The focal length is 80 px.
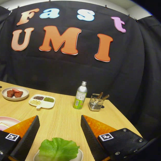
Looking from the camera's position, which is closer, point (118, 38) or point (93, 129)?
point (93, 129)

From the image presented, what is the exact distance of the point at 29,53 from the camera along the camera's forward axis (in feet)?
2.340

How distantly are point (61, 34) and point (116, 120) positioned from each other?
0.907 metres

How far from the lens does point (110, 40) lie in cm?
72.0

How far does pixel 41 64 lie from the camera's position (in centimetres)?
74.9

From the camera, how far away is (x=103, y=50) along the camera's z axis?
74.2 cm

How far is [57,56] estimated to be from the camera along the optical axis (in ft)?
2.421

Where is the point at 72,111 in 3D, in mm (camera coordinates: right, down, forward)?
(-39, 206, 457)

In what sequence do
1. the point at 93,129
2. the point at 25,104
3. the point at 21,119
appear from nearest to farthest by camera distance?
the point at 93,129 → the point at 21,119 → the point at 25,104

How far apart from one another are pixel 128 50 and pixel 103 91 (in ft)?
1.851

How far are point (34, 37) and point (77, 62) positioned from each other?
1.748 ft

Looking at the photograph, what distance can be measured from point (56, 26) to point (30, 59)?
486 mm

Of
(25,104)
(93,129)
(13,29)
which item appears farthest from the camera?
(13,29)

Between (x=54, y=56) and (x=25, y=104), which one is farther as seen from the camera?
(x=54, y=56)

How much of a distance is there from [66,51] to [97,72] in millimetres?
369

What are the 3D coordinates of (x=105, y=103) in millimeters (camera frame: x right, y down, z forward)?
(199, 200, 625)

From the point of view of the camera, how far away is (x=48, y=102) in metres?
0.479

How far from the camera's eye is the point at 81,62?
759 millimetres

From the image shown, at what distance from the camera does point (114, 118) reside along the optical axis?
0.436 meters

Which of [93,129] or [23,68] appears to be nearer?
[93,129]

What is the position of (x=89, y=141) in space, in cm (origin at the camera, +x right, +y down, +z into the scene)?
(1.8, 8.9, 8.1)

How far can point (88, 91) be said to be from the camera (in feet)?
2.714

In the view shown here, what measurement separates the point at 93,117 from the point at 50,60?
25.96 inches
